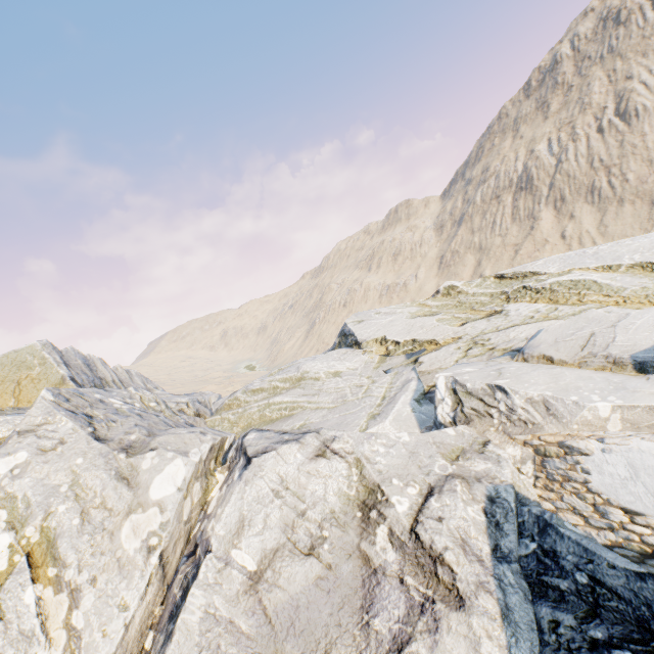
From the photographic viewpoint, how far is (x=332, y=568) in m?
5.20

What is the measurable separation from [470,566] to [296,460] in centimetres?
319

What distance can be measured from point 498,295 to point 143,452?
1498 centimetres

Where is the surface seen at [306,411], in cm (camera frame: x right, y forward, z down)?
(-79, 1239, 319)

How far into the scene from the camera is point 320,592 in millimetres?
4992

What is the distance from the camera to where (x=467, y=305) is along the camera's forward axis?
1563 cm

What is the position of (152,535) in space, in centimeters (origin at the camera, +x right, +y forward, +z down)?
(-290, 544, 348)

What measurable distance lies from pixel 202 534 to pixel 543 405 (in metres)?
7.09

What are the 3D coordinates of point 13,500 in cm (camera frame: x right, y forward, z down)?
(-564, 589, 312)

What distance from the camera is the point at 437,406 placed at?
7.89 meters

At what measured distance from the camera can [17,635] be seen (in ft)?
14.8

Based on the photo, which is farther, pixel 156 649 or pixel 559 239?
pixel 559 239

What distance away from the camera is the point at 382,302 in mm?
69500

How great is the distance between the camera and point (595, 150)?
45031 millimetres

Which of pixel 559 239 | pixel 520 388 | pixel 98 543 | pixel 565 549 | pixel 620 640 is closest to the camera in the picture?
pixel 620 640

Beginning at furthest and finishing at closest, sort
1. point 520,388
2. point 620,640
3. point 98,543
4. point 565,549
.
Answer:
point 520,388
point 98,543
point 565,549
point 620,640

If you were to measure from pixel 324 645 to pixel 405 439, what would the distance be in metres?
3.42

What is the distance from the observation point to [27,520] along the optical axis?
563 centimetres

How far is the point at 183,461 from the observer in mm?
6348

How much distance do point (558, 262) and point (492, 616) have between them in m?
14.9

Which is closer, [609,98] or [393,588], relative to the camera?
[393,588]

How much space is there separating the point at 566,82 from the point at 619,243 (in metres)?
69.7
